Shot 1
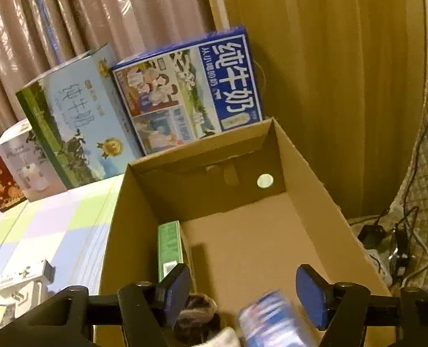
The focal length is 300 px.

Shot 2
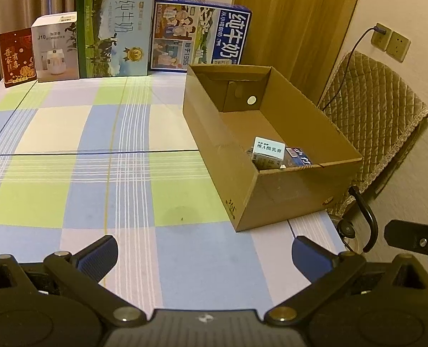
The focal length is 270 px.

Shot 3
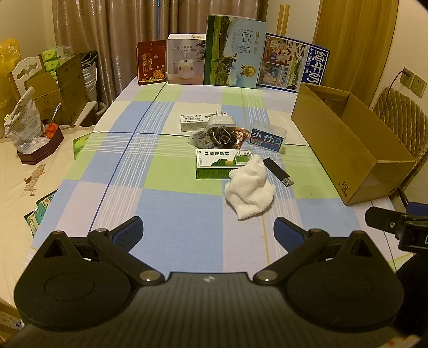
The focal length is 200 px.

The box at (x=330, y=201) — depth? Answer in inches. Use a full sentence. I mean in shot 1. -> From where the picture was taken, the box at (x=330, y=201) is about 9.8 inches away.
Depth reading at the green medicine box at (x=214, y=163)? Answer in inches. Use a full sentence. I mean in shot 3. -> The z-distance from the camera to the green medicine box at (x=214, y=163) is 14.8 inches.
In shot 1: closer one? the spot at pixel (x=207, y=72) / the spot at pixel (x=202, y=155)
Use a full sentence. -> In the comparison between the spot at pixel (x=207, y=72) and the spot at pixel (x=202, y=155), the closer to the camera is the spot at pixel (x=202, y=155).
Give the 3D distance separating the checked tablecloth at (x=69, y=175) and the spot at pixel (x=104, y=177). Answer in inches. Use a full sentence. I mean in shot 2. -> The checked tablecloth at (x=69, y=175) and the spot at pixel (x=104, y=177) are 2.6 inches apart.
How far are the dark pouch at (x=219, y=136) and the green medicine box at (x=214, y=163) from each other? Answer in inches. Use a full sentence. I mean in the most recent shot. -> The segment joining the dark pouch at (x=219, y=136) and the green medicine box at (x=214, y=163) has a length of 3.1 inches.
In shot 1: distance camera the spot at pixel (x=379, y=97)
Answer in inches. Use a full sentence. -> The camera's distance to the spot at pixel (x=379, y=97) comes out to 27.4 inches.
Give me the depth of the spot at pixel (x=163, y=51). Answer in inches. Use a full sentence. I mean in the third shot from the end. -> The image puts the spot at pixel (x=163, y=51) at a depth of 21.8 inches.
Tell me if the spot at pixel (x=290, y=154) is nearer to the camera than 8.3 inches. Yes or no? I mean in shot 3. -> no
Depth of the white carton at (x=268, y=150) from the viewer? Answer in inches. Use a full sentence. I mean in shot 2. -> The white carton at (x=268, y=150) has a depth from the camera of 12.7 inches.
